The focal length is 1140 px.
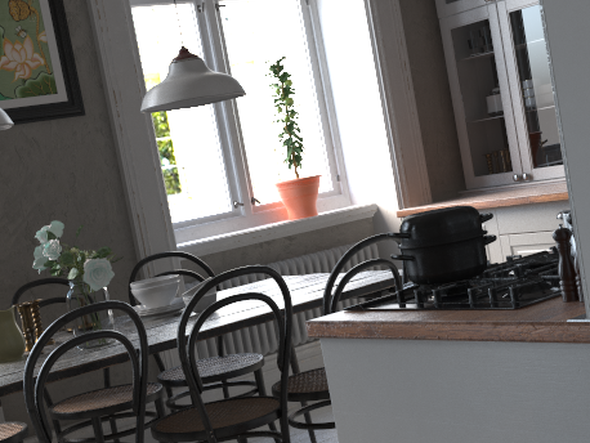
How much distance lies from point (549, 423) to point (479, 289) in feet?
1.71

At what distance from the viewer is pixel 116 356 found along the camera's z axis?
3339 mm

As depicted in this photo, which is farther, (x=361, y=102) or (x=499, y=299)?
(x=361, y=102)

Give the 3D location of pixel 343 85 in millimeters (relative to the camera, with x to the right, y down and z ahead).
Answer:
(252, -709, 6043)

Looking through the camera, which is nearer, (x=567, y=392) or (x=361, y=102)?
(x=567, y=392)

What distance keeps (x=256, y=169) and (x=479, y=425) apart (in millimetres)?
8241

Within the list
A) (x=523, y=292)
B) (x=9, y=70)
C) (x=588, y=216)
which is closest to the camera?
(x=588, y=216)

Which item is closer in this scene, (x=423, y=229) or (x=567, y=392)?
(x=567, y=392)

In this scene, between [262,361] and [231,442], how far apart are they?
77 centimetres

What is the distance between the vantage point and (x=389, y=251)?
19.6 ft

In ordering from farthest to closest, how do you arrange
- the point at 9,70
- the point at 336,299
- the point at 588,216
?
the point at 9,70
the point at 336,299
the point at 588,216

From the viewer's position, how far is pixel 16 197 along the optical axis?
15.1 ft

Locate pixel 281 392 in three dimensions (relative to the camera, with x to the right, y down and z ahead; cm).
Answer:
(-4, 53, 351)

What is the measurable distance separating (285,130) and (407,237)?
3.57 m

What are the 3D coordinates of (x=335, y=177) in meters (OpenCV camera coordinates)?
(0.22, -0.24, 6.14)

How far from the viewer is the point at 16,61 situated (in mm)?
4645

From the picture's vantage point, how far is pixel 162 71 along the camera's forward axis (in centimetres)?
971

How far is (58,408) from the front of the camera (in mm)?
4226

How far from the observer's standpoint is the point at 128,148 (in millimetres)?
4907

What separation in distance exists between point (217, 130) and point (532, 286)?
366 centimetres

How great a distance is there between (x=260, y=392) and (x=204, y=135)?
5.64m

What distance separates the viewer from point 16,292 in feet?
14.4

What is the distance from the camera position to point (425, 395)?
2156mm
